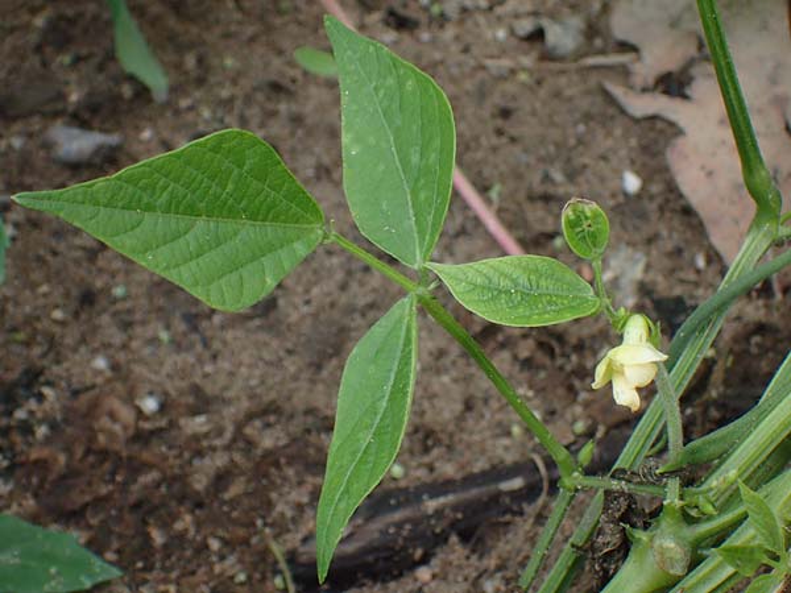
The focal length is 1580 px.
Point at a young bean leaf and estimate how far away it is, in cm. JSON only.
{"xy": [202, 216], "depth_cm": 26.6}
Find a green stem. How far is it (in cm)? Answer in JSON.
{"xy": [471, 351], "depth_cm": 27.5}
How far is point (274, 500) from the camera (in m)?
0.372
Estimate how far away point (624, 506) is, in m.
0.294
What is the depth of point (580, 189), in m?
0.409
